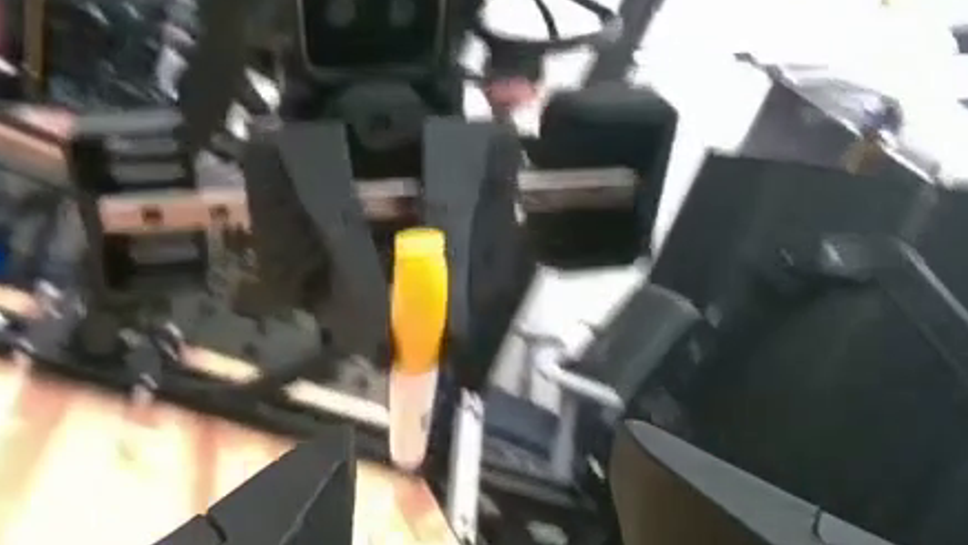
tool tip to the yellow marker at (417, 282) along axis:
5.5 cm
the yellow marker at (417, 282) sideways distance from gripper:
Left by 1.2 cm
